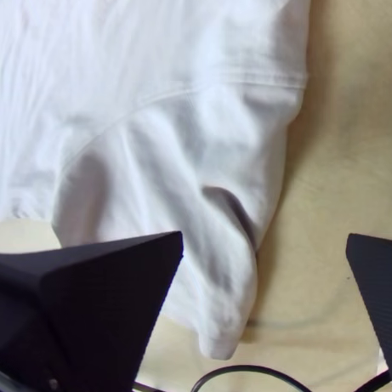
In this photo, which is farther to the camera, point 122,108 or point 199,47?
point 122,108

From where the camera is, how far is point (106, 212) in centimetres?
20.5

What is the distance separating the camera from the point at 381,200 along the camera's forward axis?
121 mm

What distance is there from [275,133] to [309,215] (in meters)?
0.05

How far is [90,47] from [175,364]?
262 millimetres

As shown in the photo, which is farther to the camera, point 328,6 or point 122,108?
point 122,108

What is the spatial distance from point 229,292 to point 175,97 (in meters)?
0.11

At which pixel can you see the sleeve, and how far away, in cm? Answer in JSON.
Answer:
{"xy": [174, 177], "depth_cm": 16.7}

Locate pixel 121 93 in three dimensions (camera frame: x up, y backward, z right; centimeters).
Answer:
(6.2, -17.3, -5.0)

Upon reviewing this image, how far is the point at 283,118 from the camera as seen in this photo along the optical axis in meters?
0.12

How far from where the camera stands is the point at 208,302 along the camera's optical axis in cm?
16.9

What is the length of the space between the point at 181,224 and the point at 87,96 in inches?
4.35

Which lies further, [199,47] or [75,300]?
[199,47]

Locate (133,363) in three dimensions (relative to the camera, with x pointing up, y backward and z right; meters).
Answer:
(-0.054, -0.082, -0.023)

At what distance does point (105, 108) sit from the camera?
183 millimetres

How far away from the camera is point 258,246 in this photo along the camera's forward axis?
0.510ft

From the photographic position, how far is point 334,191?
0.13 m

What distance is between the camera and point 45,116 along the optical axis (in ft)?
0.72
